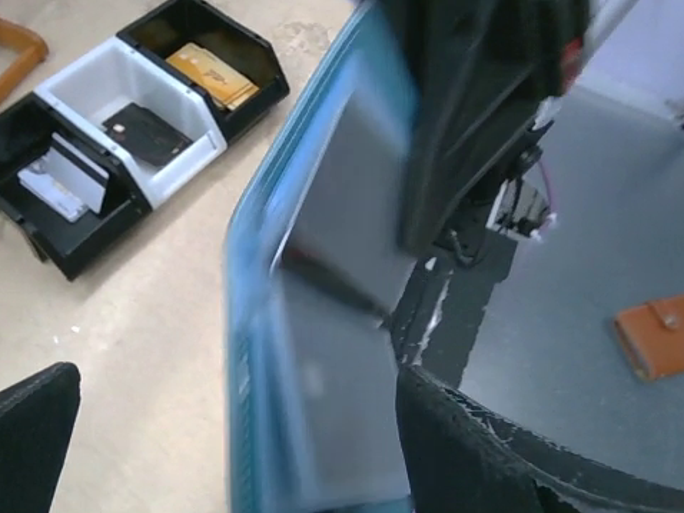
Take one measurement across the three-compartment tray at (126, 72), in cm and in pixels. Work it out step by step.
Real span ~ 18.8 cm
Opposite edges: (73, 62), (178, 187)
Span in the image = sqrt((178 - 73)**2 + (187 - 62)**2) = 163 px
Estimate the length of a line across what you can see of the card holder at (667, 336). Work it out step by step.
Real span ~ 8.1 cm
Opposite edges: (657, 300), (681, 372)
Span in the image = sqrt((681 - 657)**2 + (372 - 300)**2) = 76 px
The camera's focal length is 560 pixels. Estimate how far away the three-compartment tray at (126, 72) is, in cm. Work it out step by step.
Depth = focal length * real span / span in the image = 560 * 18.8 / 163 = 64.6 cm
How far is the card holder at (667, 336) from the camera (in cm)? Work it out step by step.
Depth = focal length * real span / span in the image = 560 * 8.1 / 76 = 59.7 cm
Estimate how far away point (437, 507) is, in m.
0.11
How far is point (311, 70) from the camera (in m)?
0.76
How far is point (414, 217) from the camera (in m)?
0.20
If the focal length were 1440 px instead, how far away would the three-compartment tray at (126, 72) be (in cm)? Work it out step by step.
Depth = focal length * real span / span in the image = 1440 * 18.8 / 163 = 166.1 cm
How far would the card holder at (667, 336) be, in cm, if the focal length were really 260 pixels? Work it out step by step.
Depth = focal length * real span / span in the image = 260 * 8.1 / 76 = 27.7 cm
